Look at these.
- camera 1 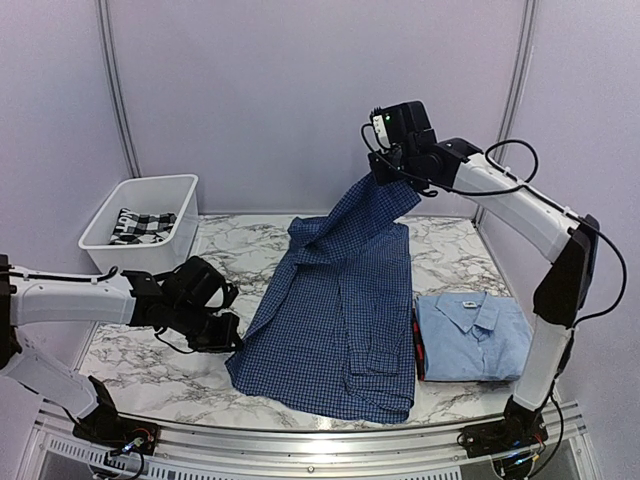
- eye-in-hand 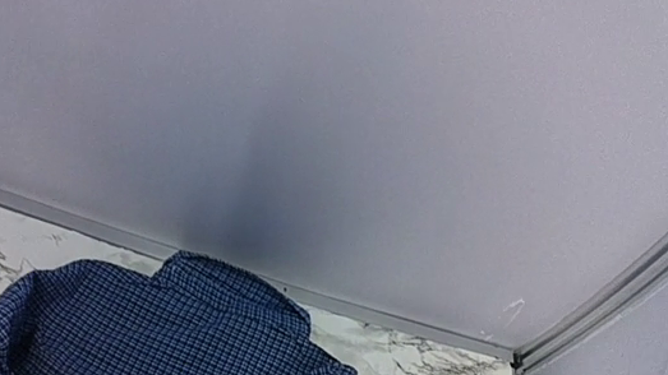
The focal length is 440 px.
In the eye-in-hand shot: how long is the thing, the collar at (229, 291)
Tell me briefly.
close to 172 mm
